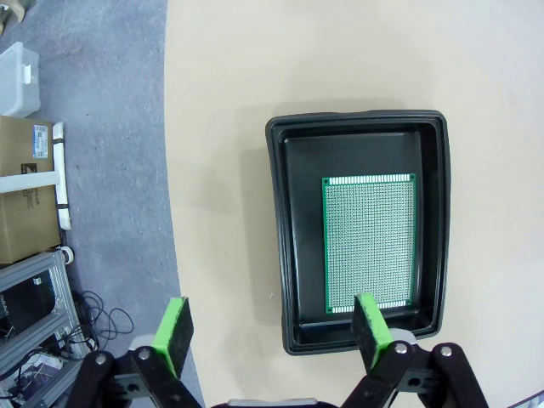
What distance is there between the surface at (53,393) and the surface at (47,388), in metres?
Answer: 0.035
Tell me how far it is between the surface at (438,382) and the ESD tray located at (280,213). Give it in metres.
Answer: 0.158
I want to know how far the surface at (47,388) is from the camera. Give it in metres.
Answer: 0.897
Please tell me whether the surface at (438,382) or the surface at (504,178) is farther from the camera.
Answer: surface at (504,178)
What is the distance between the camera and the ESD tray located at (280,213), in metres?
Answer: 0.221
